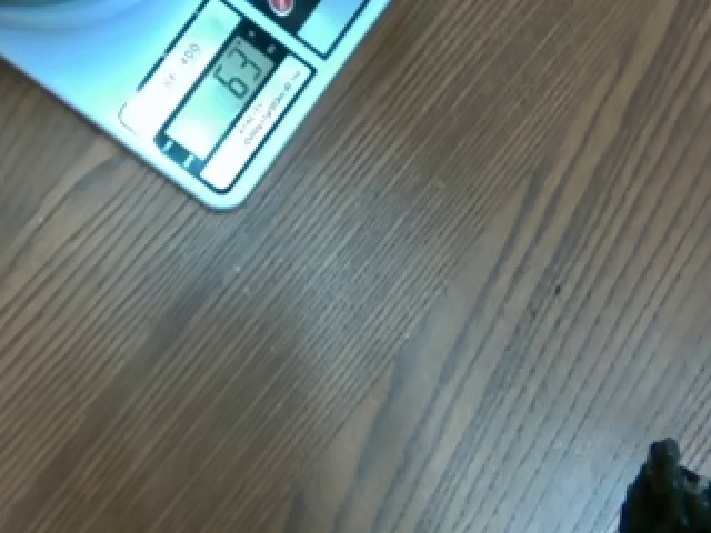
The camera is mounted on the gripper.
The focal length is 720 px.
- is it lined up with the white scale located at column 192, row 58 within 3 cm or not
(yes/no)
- no
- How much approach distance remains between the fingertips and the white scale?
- 23 cm
